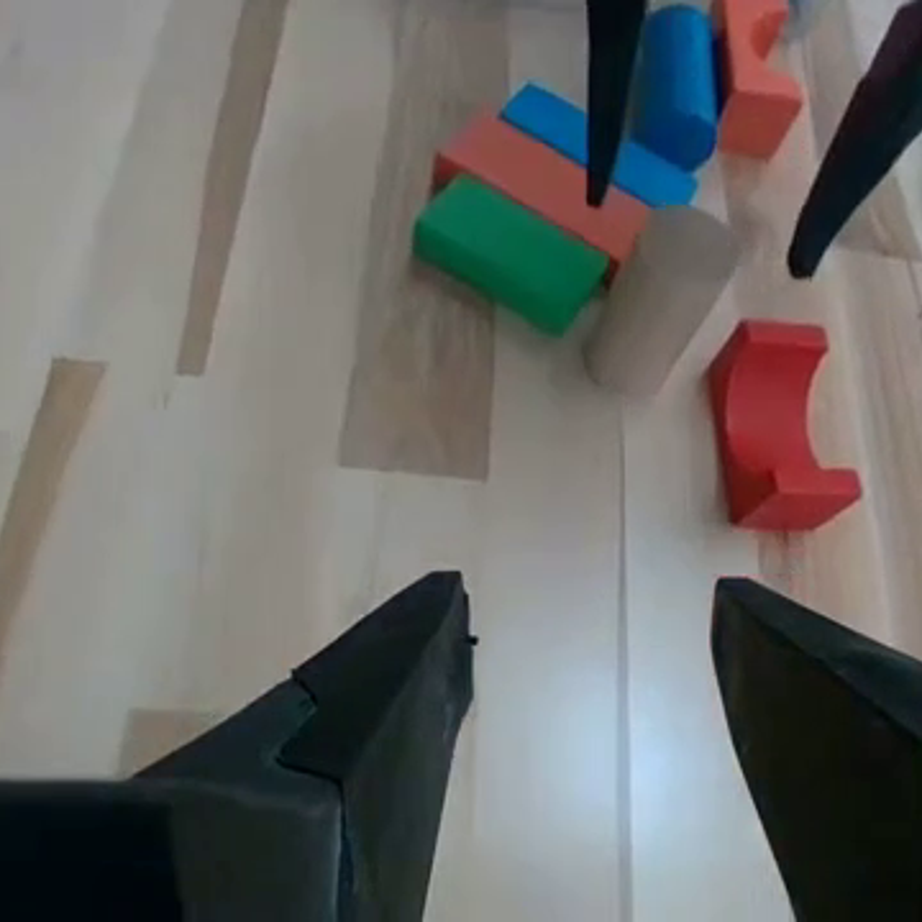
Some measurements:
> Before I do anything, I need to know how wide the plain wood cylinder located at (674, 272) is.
About 2.8 cm
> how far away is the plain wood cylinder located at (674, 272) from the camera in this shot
About 22.6 cm
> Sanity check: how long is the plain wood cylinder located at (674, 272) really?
About 6.4 cm
